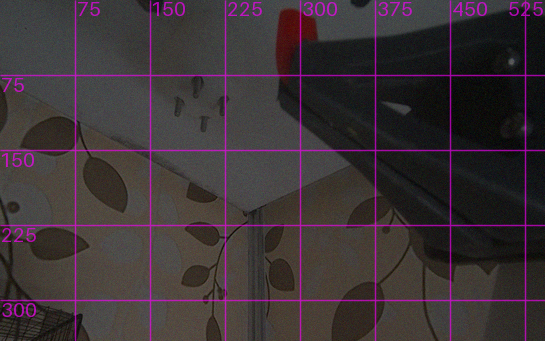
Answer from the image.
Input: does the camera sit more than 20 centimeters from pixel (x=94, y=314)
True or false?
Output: True.
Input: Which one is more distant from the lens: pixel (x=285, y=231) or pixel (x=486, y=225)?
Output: Pixel (x=285, y=231).
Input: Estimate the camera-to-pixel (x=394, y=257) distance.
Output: 63.4 centimeters.
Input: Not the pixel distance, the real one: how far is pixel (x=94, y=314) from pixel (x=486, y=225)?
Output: 55.4 centimeters.
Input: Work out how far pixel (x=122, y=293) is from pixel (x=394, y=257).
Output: 52.4 centimeters.
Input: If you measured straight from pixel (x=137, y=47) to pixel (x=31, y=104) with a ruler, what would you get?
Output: 24.0 centimeters.
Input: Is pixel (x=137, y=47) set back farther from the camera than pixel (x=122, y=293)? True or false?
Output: False.
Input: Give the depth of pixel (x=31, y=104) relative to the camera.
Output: 51.4 centimeters.
